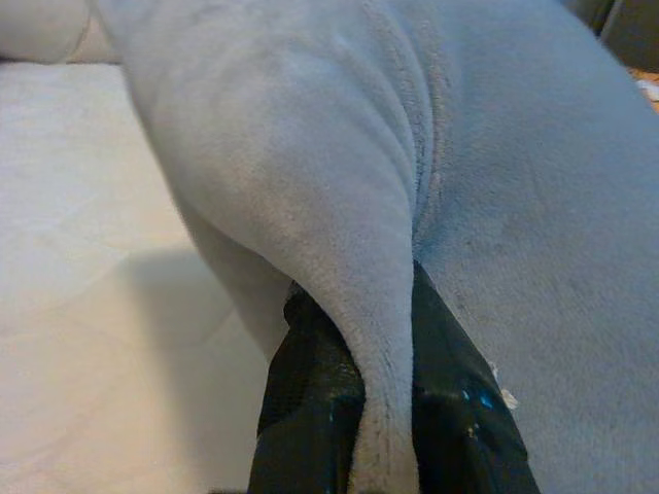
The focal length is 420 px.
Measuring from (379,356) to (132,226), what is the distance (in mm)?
403

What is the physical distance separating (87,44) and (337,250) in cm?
94.2

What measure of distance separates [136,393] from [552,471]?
0.259 m

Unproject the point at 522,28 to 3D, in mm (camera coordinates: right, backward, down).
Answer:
(50, -112, -59)

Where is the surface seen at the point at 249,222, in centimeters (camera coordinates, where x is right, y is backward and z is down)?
(-1.5, -7.2, -0.4)

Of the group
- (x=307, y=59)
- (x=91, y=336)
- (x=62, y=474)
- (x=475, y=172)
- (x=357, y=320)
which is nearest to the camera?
(x=357, y=320)

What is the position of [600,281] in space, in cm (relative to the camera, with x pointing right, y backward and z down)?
(6.0, -9.4, 0.7)

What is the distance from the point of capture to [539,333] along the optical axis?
9.0 cm

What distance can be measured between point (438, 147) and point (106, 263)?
0.346 metres

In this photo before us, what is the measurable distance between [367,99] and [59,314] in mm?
324

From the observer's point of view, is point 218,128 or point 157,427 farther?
point 157,427

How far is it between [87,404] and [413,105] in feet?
0.893

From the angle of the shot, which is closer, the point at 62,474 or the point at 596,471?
the point at 596,471

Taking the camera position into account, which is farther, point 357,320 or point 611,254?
point 611,254

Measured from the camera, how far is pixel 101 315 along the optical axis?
31.6 cm

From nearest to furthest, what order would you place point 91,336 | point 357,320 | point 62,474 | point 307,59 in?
point 357,320
point 307,59
point 62,474
point 91,336

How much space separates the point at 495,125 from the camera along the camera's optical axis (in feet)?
0.344

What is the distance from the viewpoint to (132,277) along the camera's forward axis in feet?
1.153

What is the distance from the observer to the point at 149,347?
29.8 centimetres

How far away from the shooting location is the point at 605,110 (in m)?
0.111

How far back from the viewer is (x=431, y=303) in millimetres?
67

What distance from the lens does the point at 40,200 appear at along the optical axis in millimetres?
424

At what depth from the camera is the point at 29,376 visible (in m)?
0.271
